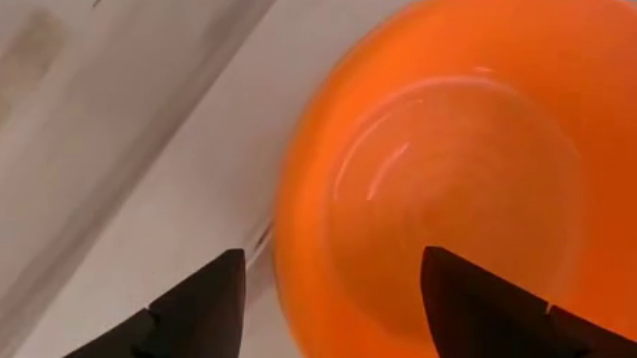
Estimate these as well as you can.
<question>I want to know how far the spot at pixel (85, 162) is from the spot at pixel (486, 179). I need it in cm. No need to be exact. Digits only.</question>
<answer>13</answer>
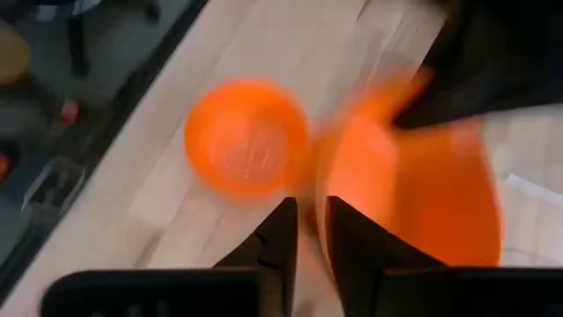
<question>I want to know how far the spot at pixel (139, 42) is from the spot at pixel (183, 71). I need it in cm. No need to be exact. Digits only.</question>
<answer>111</answer>
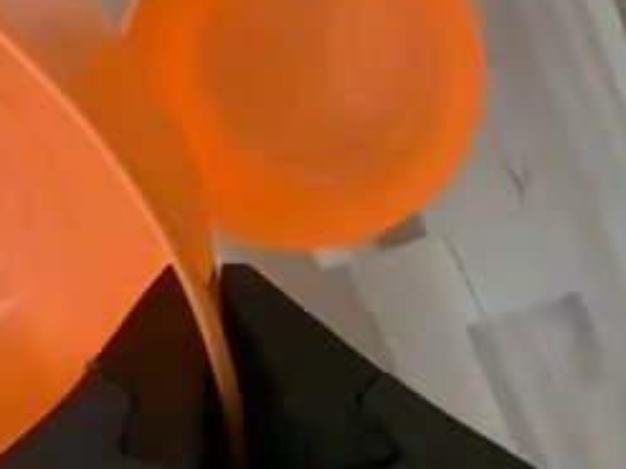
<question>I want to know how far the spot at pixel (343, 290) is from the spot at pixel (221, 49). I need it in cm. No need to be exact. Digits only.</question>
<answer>11</answer>
